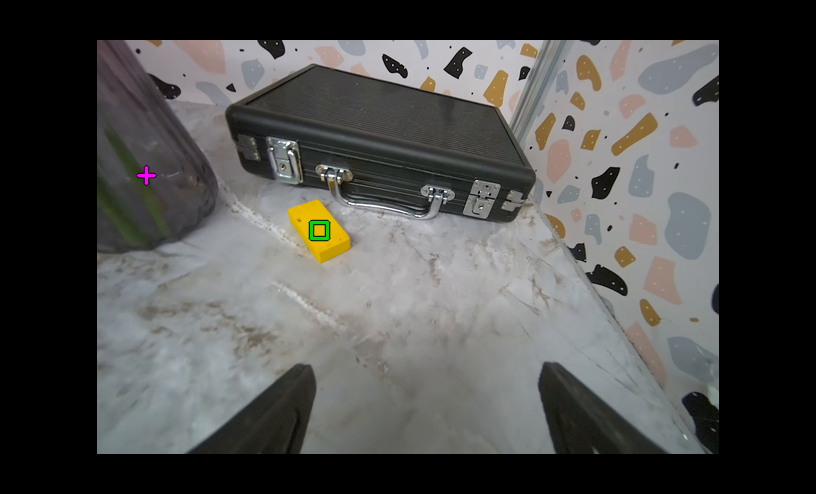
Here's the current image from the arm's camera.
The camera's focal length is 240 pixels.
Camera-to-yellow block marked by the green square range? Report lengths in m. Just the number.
0.210
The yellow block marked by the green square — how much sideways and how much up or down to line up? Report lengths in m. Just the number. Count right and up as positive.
-0.098, +0.000
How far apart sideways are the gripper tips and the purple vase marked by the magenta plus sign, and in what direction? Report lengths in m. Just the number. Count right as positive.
-0.183
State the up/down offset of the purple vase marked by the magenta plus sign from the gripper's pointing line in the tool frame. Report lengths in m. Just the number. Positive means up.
+0.053
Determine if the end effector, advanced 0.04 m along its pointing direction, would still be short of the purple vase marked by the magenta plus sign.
Yep
